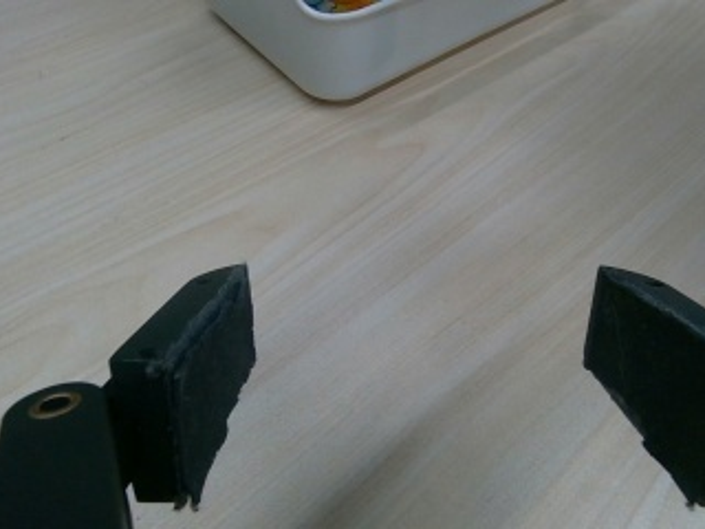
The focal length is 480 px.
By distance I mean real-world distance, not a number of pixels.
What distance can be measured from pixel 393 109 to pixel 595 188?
103mm

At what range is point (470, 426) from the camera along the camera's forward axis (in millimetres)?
154

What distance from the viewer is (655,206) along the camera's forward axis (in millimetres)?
204

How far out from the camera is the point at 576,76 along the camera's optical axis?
25.3 cm

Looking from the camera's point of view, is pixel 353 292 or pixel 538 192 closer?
pixel 353 292

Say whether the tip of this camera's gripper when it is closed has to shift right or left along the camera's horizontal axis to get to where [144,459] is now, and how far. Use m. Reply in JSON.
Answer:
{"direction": "left", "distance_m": 0.045}

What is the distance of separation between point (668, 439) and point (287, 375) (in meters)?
0.12

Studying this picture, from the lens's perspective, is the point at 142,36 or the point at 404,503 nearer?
the point at 404,503

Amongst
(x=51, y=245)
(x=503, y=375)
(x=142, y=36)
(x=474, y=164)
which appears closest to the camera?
(x=503, y=375)

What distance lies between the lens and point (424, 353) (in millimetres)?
168

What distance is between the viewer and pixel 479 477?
14.5 cm

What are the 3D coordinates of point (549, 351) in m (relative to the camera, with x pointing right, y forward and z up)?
(0.071, 0.168, -0.031)

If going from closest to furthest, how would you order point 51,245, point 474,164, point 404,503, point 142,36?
point 404,503 → point 51,245 → point 474,164 → point 142,36

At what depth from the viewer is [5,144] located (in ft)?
0.73

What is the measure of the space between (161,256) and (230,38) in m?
0.14

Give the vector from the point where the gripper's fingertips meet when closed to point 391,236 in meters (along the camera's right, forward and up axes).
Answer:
(0.000, 0.082, 0.019)

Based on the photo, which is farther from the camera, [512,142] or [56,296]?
[512,142]

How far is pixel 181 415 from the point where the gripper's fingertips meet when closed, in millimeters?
61

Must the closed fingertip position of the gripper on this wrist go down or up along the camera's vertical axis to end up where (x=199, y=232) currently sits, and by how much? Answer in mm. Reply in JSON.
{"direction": "up", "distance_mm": 20}

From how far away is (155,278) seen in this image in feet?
0.61

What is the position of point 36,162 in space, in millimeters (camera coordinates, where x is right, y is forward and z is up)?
(-139, 217, 45)

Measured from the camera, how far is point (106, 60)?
0.26 meters

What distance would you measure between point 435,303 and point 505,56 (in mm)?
165

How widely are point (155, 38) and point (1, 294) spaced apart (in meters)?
0.16

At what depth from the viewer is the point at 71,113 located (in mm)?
235

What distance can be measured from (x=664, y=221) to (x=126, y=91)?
0.855ft

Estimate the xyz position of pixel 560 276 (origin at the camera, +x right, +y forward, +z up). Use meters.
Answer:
(0.082, 0.184, -0.005)
